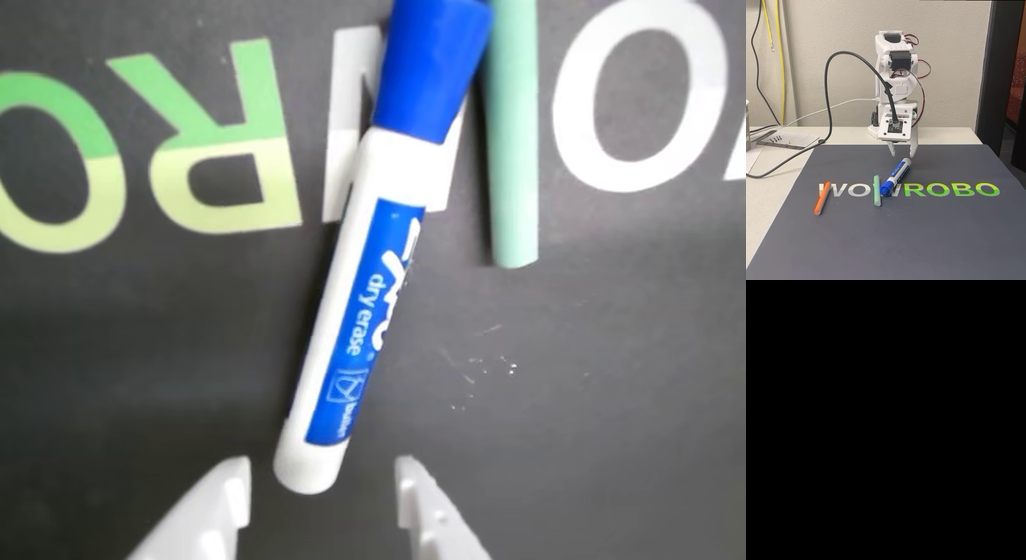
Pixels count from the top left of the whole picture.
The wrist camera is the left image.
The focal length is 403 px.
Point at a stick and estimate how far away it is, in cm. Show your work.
Pixel: (513, 129)
Endpoints: (486, 134), (538, 134)
Span in the image = 538 - 486 = 52 px
Real span ≈ 1.0 cm
Depth = focal length · real span / span in the image = 403 · 1.0 / 52 = 7.8 cm
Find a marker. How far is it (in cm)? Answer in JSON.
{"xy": [364, 312], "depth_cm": 8.7}
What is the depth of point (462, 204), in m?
0.096
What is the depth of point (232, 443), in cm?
12.3
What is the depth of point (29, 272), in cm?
10.0
